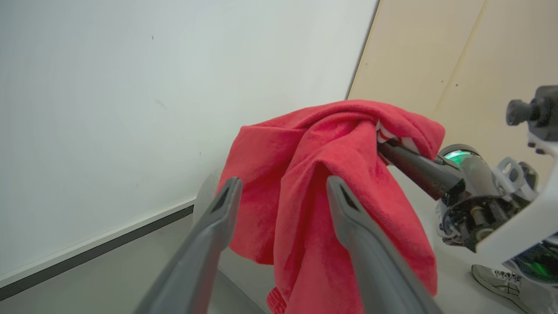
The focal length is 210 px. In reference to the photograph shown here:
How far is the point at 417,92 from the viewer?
3.593ft

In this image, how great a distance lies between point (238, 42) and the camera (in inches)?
26.92

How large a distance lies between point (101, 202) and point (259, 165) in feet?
1.972

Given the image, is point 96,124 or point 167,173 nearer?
point 96,124

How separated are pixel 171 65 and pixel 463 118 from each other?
1.246 meters

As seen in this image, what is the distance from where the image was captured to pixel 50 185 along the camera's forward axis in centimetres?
44.2

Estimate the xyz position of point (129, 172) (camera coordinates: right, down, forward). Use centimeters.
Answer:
(-41.1, 1.5, 57.4)

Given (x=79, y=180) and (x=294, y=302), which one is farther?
(x=79, y=180)

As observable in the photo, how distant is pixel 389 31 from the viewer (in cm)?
111.3

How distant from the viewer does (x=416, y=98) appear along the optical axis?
3.622ft

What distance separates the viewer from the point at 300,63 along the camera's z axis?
0.981 m

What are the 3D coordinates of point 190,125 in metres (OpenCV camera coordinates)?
(-0.280, -0.129, 0.670)

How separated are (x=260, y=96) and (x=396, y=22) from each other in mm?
858

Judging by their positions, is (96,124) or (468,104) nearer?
(96,124)

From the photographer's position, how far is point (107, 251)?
0.605 meters

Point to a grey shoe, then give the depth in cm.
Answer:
(501, 283), 66.1 cm

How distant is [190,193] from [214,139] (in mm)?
219

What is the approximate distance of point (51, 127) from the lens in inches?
16.08
